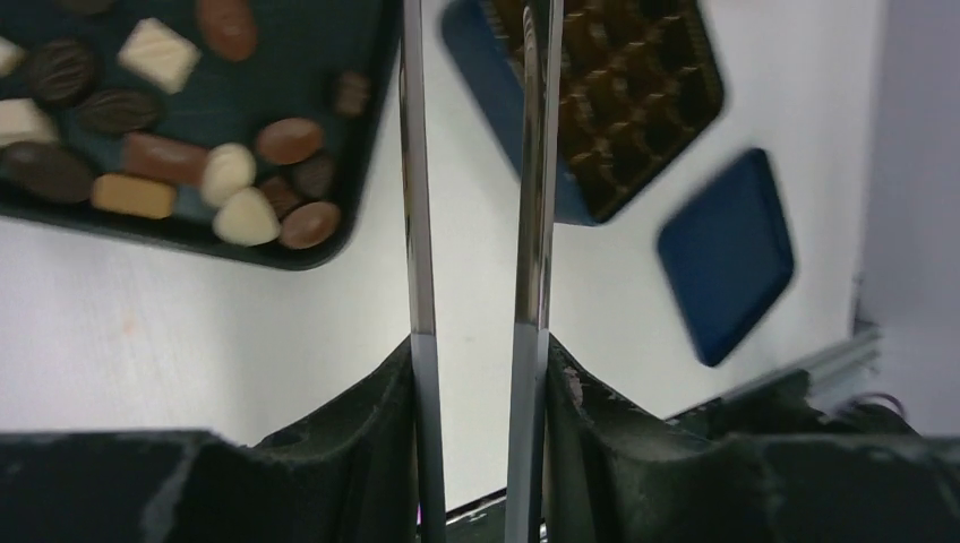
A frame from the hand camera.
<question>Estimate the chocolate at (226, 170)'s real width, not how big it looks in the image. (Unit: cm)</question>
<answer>Approx. 3 centimetres.</answer>
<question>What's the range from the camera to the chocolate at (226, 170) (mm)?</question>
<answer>Approx. 271 millimetres.</answer>
